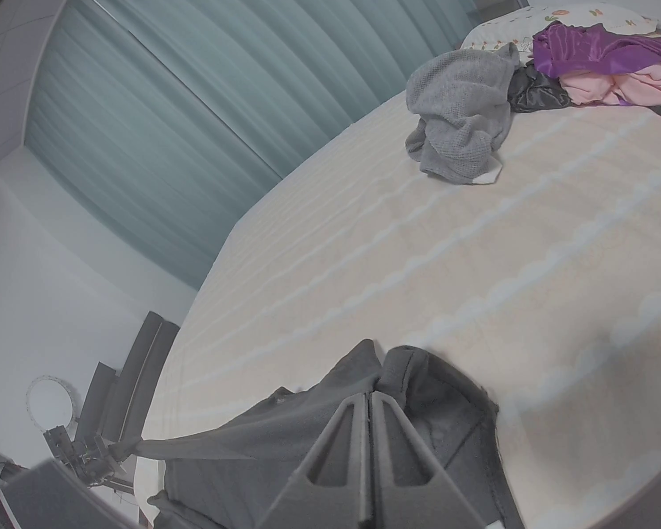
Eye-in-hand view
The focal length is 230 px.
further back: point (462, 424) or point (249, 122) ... point (249, 122)
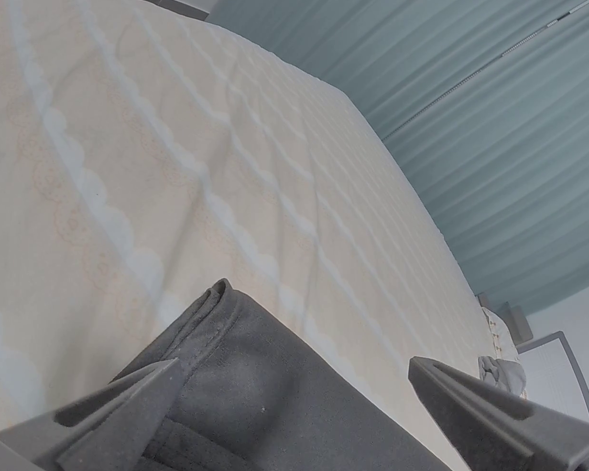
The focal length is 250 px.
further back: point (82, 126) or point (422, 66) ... point (422, 66)
